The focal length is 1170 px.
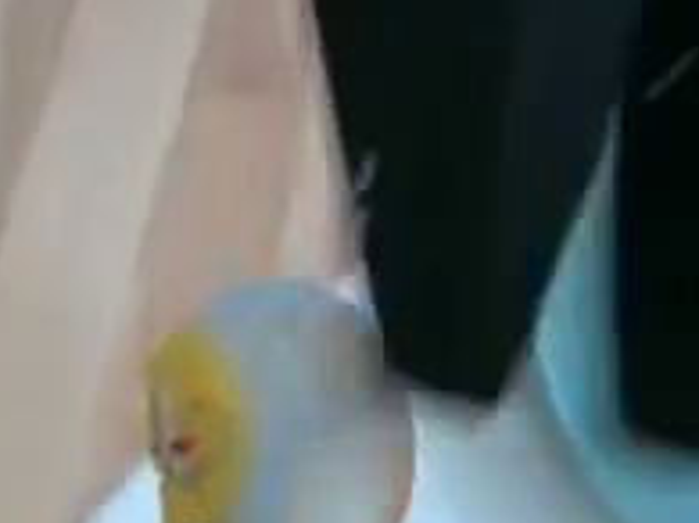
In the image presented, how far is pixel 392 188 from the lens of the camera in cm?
8.3

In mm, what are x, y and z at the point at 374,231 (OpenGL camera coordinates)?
(1, 2, -85)

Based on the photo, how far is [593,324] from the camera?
0.392 metres

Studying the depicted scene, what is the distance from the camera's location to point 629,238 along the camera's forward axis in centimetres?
9.7

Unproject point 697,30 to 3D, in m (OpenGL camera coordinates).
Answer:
(0.026, 0.017, -0.098)

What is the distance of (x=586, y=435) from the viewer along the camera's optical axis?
1.199 ft

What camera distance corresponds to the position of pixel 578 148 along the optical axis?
77 mm

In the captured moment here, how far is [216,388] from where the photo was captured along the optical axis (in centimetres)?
10.2

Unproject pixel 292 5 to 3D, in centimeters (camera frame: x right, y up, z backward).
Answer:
(-2.3, 9.3, -44.7)

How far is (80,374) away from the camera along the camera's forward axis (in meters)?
0.343

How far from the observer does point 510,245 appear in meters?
0.077

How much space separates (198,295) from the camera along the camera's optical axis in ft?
1.206
